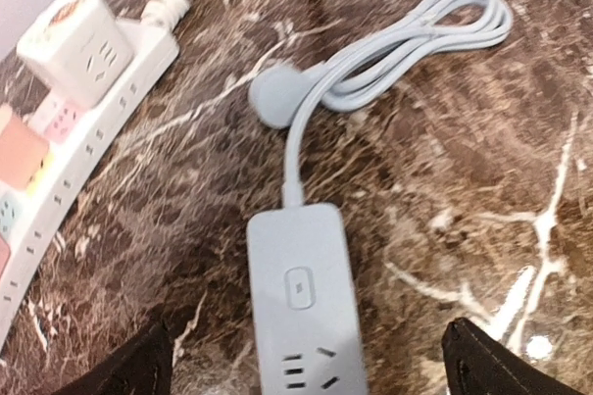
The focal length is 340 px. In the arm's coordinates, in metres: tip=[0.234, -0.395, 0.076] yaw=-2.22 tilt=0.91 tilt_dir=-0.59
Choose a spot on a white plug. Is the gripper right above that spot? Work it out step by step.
White plug: at (74, 47)
Where the gripper would land: (319, 340)
Offset right in the picture ≈ -0.139 m
Offset up in the picture ≈ 0.143 m
Picture right, in the arm's axes = (cos(yaw), sin(yaw)) = (cos(-2.22), sin(-2.22)) = (-0.605, -0.797)
Picture up, in the arm's axes = (-sin(yaw), cos(yaw)) = (0.797, -0.605)
Move = offset right × picture right + offset up × picture up = -0.139 × (-0.605, -0.797) + 0.143 × (0.797, -0.605) = (0.198, 0.024) m
New position = tip + move = (0.234, -0.395) + (0.198, 0.024) = (0.432, -0.371) m
Distance to move = √(0.198² + 0.024²) = 0.199 m
Lined up (within 0.02 m)? 0.199 ≥ 0.02, so no
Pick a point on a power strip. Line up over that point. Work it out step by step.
Power strip: at (34, 213)
Where the gripper would land: (319, 340)
Offset right in the picture ≈ -0.185 m
Offset up in the picture ≈ 0.059 m
Picture right, in the arm's axes = (cos(yaw), sin(yaw)) = (cos(-2.22), sin(-2.22)) = (-0.605, -0.797)
Picture up, in the arm's axes = (-sin(yaw), cos(yaw)) = (0.797, -0.605)
Move = offset right × picture right + offset up × picture up = -0.185 × (-0.605, -0.797) + 0.059 × (0.797, -0.605) = (0.159, 0.112) m
New position = tip + move = (0.234, -0.395) + (0.159, 0.112) = (0.393, -0.283) m
Distance to move = √(0.159² + 0.112²) = 0.194 m
Lined up before the move (within 0.02 m)? 0.194 ≥ 0.02, so no
